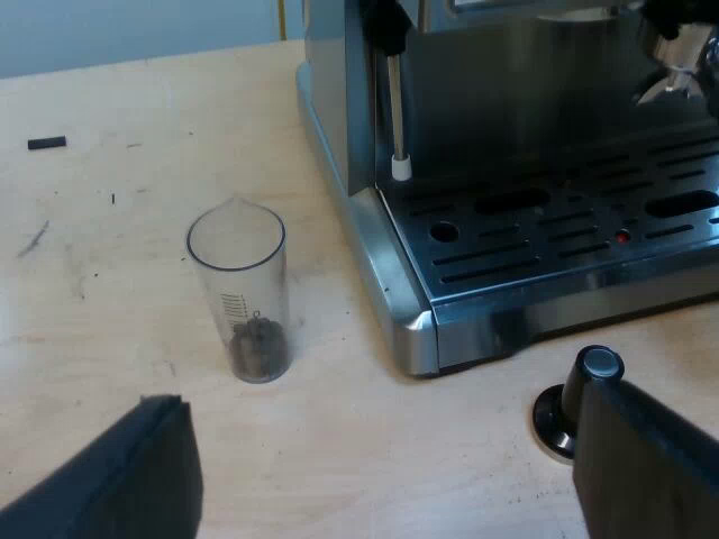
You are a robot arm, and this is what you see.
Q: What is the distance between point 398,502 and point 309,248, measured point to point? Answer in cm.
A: 20.7 centimetres.
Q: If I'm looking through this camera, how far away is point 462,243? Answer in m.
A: 0.438 metres.
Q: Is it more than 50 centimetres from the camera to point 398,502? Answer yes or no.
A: No.
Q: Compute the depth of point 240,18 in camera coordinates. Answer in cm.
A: 117.5 centimetres.
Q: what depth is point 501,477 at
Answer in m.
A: 0.392 metres.
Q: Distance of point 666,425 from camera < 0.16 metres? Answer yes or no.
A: Yes.
